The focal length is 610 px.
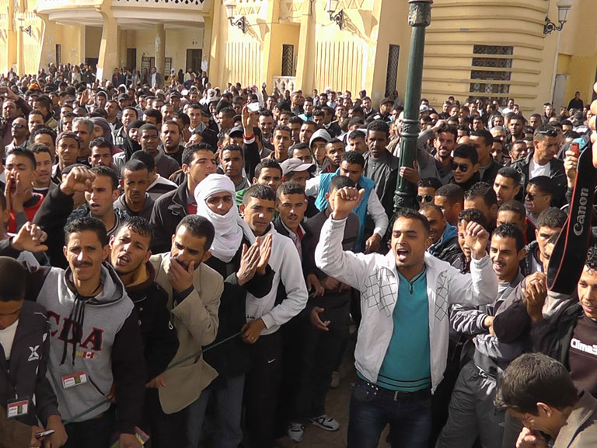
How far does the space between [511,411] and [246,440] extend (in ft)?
7.09

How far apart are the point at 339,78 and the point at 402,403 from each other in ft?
56.8

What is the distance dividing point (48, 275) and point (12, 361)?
1.64ft

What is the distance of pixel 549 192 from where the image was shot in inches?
209

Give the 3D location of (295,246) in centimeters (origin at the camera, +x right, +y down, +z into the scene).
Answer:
(-2, 15, 397)

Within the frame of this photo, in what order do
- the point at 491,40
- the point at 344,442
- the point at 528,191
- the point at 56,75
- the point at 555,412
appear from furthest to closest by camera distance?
the point at 56,75, the point at 491,40, the point at 528,191, the point at 344,442, the point at 555,412

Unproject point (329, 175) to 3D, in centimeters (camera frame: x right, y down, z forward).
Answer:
(30, -46, 585)

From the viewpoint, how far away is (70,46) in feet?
102

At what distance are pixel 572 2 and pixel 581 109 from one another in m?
3.43

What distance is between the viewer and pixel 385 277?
3543 mm

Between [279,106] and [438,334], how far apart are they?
31.8 feet

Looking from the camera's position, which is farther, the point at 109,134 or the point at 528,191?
the point at 109,134

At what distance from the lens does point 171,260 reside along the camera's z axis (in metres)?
3.25

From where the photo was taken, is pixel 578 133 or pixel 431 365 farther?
pixel 578 133

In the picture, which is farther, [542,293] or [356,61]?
[356,61]

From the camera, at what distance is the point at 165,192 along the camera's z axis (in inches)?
209

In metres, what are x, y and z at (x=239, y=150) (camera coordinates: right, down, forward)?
(-0.56, -0.69, 5.70)

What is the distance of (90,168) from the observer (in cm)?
439

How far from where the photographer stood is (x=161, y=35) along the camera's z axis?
27.6 meters

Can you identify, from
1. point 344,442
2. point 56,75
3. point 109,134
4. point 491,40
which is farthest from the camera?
point 56,75

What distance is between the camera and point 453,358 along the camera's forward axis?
396cm

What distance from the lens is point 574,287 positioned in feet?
7.28

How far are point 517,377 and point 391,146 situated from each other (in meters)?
5.61
